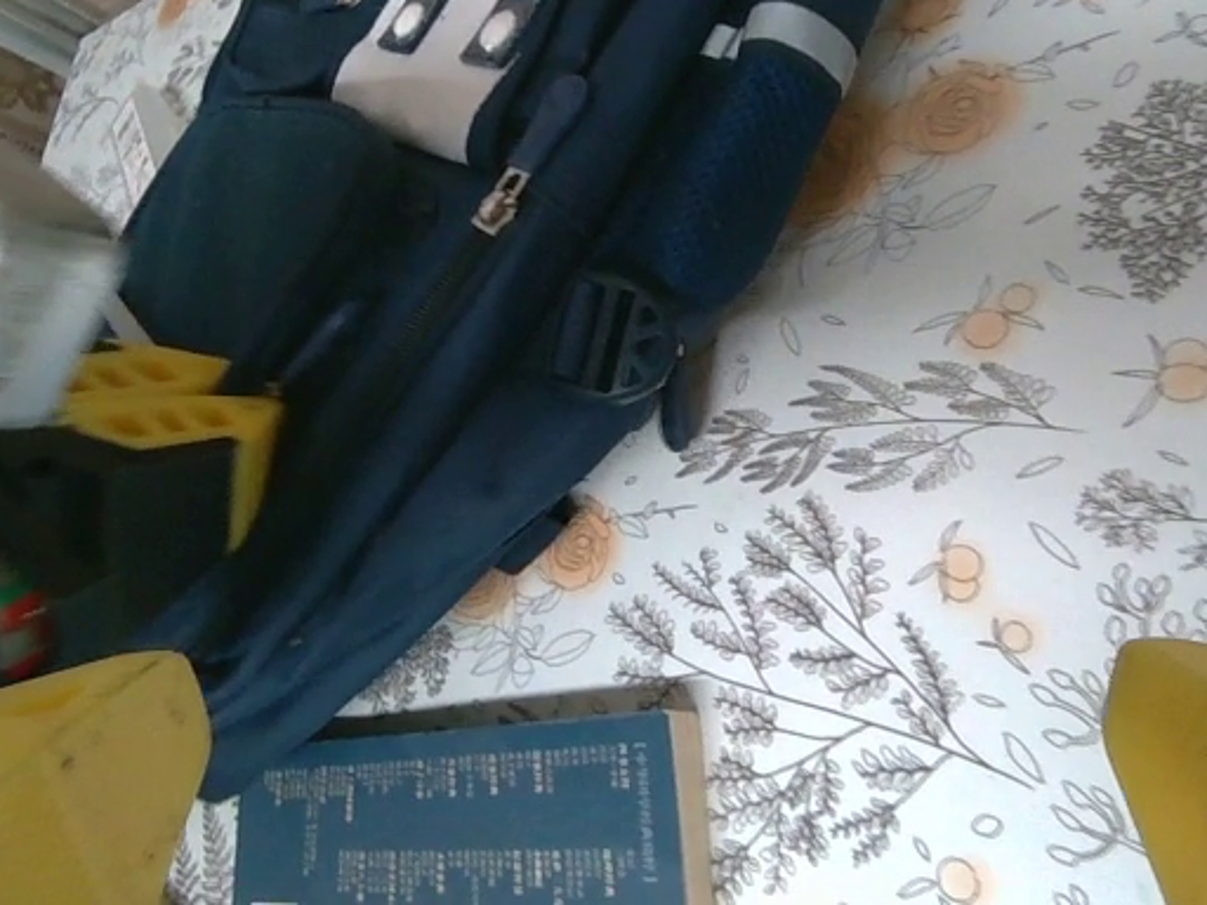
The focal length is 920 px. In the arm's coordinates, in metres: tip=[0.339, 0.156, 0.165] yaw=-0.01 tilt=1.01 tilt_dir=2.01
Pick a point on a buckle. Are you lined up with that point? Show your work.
Buckle: pixel (618, 342)
Where the gripper would land, going straight down: (1034, 719)
Gap right in the image: about -0.074 m
Gap up in the image: about 0.092 m
Image right, in the arm's axes = (cos(yaw), sin(yaw)) = (cos(-0.01), sin(-0.01)) = (1.000, -0.010)
Image up, in the arm's axes = (-sin(yaw), cos(yaw)) = (0.010, 1.000)
Move = gap right * image right + gap up * image up = -0.074 * (1.000, -0.010) + 0.092 * (0.010, 1.000) = (-0.073, 0.093) m
Goal = tip + move = (0.339, 0.156) + (-0.073, 0.093) = (0.266, 0.249) m
Distance to move = sqrt((-0.073)^2 + 0.093^2) = 0.118 m
Lined up (within 0.02 m)? 0.118 >= 0.02, so no
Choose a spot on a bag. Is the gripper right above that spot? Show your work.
Bag: pixel (475, 316)
Where the gripper would land, going straight down: (1034, 719)
Gap right in the image: about -0.105 m
Gap up in the image: about 0.101 m
Image right, in the arm's axes = (cos(yaw), sin(yaw)) = (cos(-0.01), sin(-0.01)) = (1.000, -0.010)
Image up, in the arm's axes = (-sin(yaw), cos(yaw)) = (0.010, 1.000)
Move = gap right * image right + gap up * image up = -0.105 * (1.000, -0.010) + 0.101 * (0.010, 1.000) = (-0.104, 0.102) m
Goal = tip + move = (0.339, 0.156) + (-0.104, 0.102) = (0.235, 0.258) m
Distance to move = sqrt((-0.104)^2 + 0.102^2) = 0.146 m
Lined up (within 0.02 m)? 0.146 >= 0.02, so no
